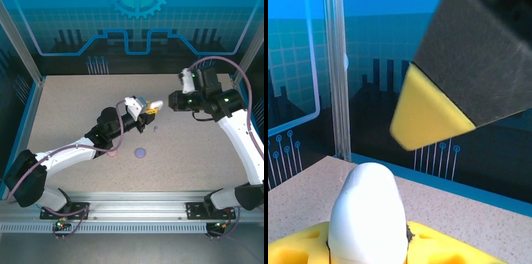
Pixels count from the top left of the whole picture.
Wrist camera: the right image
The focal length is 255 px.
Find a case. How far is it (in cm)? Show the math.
Pixel: (368, 213)
Edges: (329, 232), (406, 232)
Size in pixels = 406 − 329 = 77 px
Real size ≈ 2.0 cm
Depth = focal length × real size / size in pixels = 255 × 2.0 / 77 = 6.6 cm
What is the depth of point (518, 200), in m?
0.603
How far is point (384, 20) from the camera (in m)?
0.635
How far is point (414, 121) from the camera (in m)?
0.111
